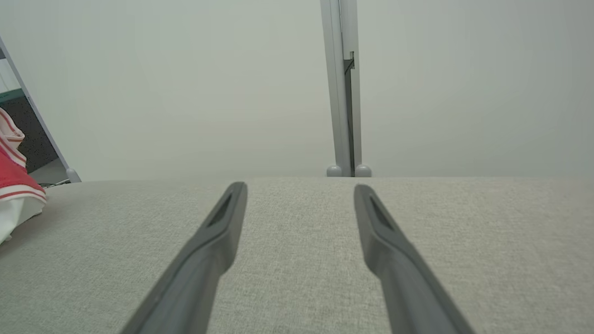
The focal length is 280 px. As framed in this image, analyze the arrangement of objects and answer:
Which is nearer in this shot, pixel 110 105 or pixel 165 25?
pixel 165 25

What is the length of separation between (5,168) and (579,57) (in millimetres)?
883

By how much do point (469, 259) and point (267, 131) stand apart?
1.783 ft

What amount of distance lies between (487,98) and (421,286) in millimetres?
587

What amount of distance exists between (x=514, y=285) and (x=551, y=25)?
49.2 cm

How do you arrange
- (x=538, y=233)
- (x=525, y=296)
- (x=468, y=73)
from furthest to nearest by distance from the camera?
(x=468, y=73) → (x=538, y=233) → (x=525, y=296)

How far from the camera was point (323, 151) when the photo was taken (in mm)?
668

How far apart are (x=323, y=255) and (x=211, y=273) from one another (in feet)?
0.593

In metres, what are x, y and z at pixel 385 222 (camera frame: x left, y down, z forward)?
(-0.028, 0.017, 0.085)

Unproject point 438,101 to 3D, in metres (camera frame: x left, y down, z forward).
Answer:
(-0.285, -0.132, 0.546)

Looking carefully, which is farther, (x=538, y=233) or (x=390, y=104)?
(x=390, y=104)

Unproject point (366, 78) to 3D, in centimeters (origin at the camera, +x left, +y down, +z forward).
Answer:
(-14.3, -18.4, 56.8)

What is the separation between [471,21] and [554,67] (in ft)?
0.558

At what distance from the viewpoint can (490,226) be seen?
0.246m

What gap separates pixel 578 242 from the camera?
21.4 centimetres

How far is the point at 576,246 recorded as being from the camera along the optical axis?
0.688 feet

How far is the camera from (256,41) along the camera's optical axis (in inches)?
23.41

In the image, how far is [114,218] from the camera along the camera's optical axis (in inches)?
14.10

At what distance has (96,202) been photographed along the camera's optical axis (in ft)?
1.384

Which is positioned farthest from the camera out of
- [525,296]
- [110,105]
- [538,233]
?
[110,105]

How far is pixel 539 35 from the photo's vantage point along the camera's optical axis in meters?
0.449

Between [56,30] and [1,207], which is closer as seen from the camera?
[1,207]

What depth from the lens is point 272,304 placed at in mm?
200
